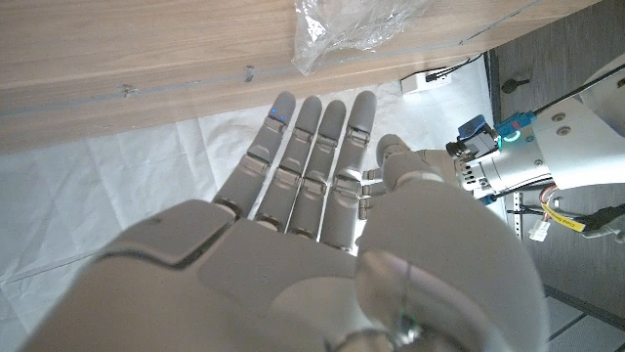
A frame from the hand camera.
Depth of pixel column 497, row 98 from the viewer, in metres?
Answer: 1.67 metres
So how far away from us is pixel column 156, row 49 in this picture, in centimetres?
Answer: 23 centimetres
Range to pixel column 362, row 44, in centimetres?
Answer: 32 centimetres
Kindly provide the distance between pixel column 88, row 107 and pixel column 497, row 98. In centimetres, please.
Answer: 225 centimetres
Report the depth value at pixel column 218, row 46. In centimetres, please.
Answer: 25 centimetres
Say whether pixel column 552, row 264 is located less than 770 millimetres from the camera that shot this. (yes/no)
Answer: no
